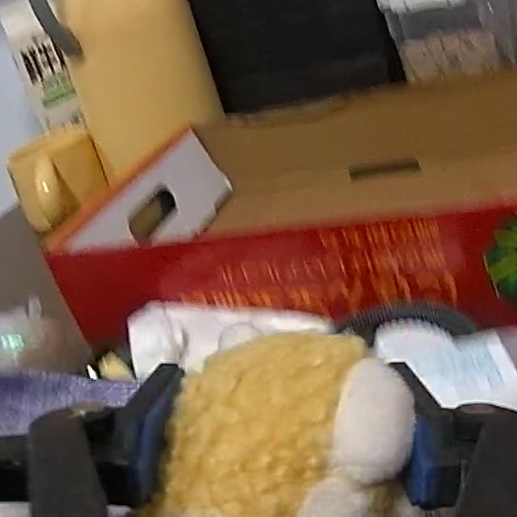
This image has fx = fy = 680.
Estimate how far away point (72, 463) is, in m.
0.079
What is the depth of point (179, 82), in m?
0.648
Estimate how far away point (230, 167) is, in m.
0.597
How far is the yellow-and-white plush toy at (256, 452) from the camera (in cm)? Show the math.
True size ≈ 3.9 cm
Edge pixels: (163, 460), (411, 439)
Apparent size = √((411 - 163)² + (460 - 439)²) = 249 px
Depth = focal length × true size / apparent size = 680 × 3.9 / 249 = 10.7 cm
